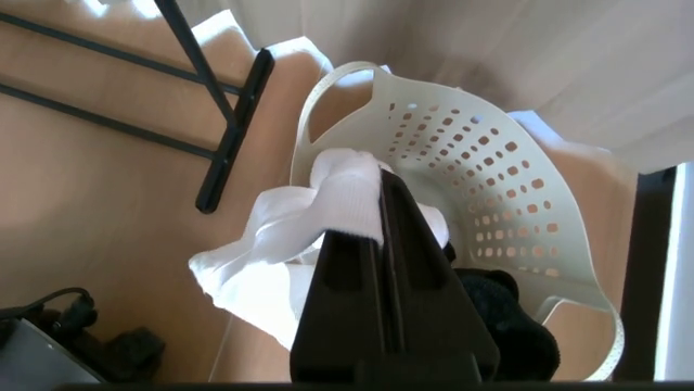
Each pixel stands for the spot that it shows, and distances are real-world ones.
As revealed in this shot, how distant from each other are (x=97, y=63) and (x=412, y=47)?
2.410 ft

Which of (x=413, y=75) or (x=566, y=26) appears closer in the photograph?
(x=566, y=26)

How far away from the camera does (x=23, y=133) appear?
77.4 centimetres

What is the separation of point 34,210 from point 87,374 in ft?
1.56

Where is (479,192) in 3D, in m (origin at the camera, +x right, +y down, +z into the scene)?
(0.259, -0.009, 0.684)

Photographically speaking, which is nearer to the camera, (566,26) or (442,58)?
(566,26)

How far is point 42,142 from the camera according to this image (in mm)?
773

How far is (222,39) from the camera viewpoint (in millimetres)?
867

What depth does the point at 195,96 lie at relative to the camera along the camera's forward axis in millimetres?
826

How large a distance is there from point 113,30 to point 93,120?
0.785ft

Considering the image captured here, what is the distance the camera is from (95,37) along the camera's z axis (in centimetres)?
83.9

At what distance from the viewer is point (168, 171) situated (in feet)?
2.57

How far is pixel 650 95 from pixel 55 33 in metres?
1.26

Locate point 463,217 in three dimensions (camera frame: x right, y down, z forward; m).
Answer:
(0.256, 0.045, 0.770)

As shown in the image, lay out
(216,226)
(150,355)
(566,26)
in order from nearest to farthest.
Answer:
(566,26), (150,355), (216,226)

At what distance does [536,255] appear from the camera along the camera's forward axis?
1.823ft

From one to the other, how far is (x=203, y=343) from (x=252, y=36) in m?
0.68

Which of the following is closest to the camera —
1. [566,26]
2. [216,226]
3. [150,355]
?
[566,26]

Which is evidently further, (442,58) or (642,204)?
(642,204)

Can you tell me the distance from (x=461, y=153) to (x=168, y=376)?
0.72m

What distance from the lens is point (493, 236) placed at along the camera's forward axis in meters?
0.68

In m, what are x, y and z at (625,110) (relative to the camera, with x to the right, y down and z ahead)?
(0.549, -0.171, 0.686)

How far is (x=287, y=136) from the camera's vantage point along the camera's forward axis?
0.82 metres
